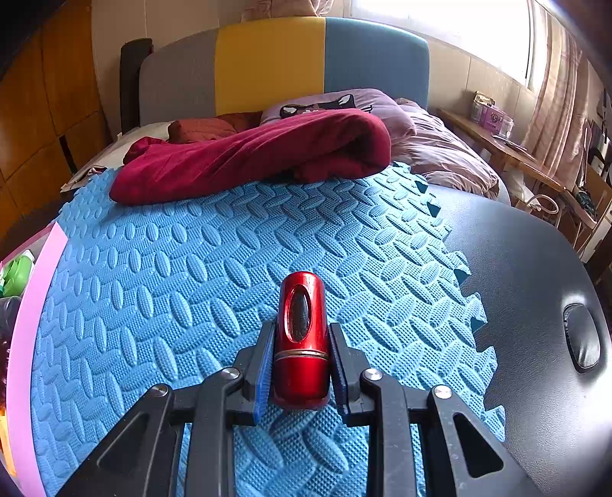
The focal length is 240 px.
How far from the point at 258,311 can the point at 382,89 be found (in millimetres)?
817

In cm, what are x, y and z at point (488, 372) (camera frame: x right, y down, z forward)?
(12.6, 7.2, 10.8)

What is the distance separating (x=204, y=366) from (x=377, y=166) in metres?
0.220

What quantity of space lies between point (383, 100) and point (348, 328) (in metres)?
0.551

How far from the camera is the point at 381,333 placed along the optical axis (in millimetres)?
130

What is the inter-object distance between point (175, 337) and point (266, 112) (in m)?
0.709

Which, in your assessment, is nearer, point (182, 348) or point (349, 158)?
point (182, 348)

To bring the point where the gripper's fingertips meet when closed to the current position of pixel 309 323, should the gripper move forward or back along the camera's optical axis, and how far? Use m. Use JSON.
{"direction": "back", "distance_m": 0.019}

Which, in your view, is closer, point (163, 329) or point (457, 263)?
point (163, 329)

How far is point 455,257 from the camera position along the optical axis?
17.4 centimetres

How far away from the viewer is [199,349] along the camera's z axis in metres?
0.121

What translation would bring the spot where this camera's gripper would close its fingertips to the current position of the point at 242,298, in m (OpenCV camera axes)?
(-0.037, -0.016, 0.014)

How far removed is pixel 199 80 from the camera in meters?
0.584

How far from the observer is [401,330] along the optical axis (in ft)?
0.432

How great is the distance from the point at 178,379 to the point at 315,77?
0.834m

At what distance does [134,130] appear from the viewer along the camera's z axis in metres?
0.657

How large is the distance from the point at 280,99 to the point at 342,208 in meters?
0.672

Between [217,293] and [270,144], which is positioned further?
[270,144]

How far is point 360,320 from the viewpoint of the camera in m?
0.137

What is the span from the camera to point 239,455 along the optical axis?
0.085 m

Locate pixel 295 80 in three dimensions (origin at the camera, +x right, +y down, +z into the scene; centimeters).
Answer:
(-1.6, -60.8, 58.9)

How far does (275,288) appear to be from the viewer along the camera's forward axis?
0.151m

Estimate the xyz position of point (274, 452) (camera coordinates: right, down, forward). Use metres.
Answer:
(-0.013, 0.090, 0.087)

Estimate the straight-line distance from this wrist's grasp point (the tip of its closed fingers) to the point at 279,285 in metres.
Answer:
0.037

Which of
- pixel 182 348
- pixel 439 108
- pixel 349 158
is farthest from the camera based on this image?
pixel 439 108

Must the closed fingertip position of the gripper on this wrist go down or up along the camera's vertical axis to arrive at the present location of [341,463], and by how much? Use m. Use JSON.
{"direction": "down", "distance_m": 0.059}

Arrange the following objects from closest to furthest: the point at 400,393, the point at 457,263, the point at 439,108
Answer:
the point at 400,393 < the point at 457,263 < the point at 439,108
